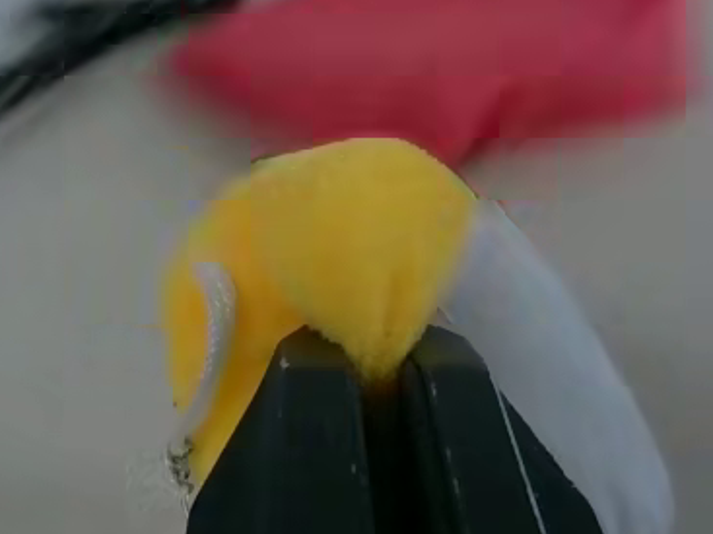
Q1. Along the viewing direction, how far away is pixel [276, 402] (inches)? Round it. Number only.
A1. 3

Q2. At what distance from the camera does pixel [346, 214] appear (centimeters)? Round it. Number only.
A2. 9

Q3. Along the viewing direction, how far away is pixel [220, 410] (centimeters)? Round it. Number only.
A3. 9

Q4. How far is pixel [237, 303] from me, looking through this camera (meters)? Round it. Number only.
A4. 0.10

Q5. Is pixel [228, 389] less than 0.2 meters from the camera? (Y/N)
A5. Y

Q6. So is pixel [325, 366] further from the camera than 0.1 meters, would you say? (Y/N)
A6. N

